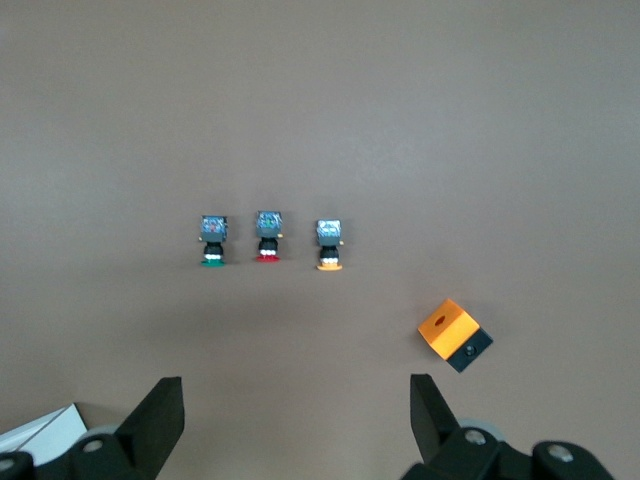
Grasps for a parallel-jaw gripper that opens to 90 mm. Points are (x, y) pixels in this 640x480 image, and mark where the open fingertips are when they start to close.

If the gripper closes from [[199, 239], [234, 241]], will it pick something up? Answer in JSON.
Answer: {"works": true}

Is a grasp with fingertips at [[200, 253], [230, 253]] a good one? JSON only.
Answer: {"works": true}

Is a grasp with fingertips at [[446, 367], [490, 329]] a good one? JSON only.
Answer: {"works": true}

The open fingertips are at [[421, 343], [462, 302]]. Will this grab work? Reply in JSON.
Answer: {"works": true}

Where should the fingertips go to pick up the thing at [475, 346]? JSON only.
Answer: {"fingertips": [[427, 346], [480, 320]]}

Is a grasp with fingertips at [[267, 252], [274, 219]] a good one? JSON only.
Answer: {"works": false, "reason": "too_narrow"}

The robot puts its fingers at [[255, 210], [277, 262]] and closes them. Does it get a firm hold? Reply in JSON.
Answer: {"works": true}

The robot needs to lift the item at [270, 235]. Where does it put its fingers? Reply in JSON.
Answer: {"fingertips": [[254, 235], [287, 236]]}

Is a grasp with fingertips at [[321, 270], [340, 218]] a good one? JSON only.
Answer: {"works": true}

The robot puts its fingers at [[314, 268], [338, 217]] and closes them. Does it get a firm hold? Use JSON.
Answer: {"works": true}

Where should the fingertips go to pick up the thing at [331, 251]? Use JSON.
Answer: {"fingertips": [[313, 244], [345, 243]]}

